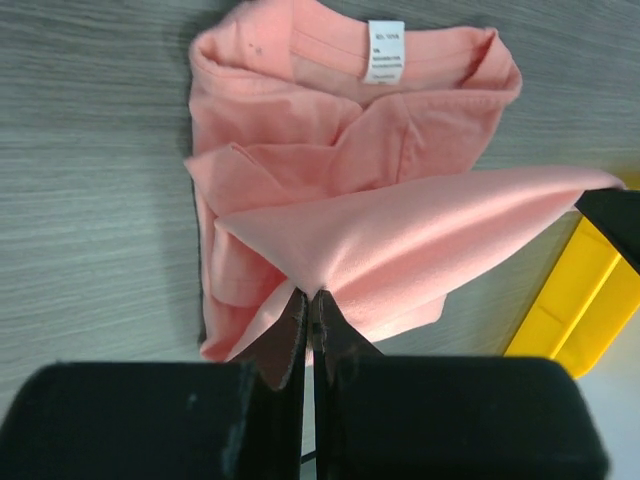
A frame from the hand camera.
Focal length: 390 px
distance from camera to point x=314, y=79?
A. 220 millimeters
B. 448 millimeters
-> A.
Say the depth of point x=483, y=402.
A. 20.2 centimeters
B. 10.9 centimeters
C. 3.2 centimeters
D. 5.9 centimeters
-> C.
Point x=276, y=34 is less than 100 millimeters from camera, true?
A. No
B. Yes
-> A.
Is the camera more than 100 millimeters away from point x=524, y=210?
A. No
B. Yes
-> B.
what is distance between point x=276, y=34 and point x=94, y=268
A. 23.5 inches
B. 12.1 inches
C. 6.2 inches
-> C.
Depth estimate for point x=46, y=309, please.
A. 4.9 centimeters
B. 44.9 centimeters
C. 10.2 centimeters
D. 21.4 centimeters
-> D.
